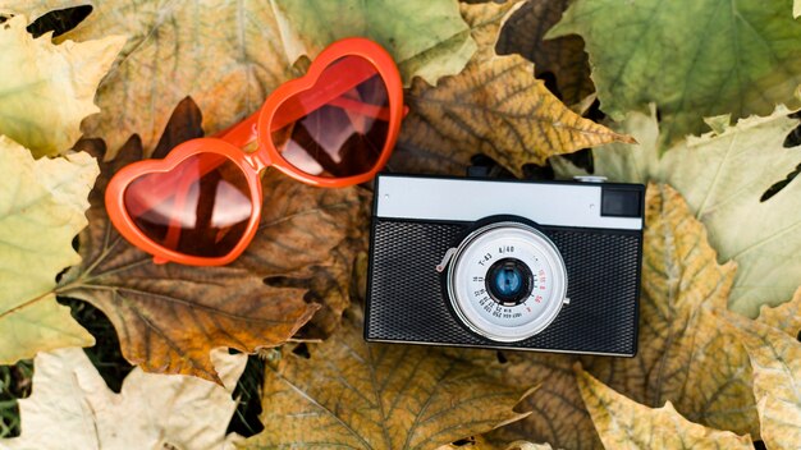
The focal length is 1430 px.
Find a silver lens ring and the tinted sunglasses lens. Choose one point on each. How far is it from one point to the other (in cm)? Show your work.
Silver lens ring: at (479, 283), depth ≈ 62.6 cm
Tinted sunglasses lens: at (192, 206), depth ≈ 66.6 cm
Offset in the image plane ≈ 13.6 cm
Depth offset = 66.6 - 62.6 = 4.0 cm
Distance = sqrt(offset in the image plane^2 + depth offset^2) = sqrt(13.6^2 + 4.0^2) = 14.2 cm
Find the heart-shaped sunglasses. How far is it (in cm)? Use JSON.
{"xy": [287, 138], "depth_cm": 66.8}
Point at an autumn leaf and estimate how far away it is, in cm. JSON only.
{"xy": [209, 295], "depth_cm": 67.1}
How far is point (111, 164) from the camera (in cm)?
67.7
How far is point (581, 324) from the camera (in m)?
0.645
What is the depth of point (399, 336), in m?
0.647
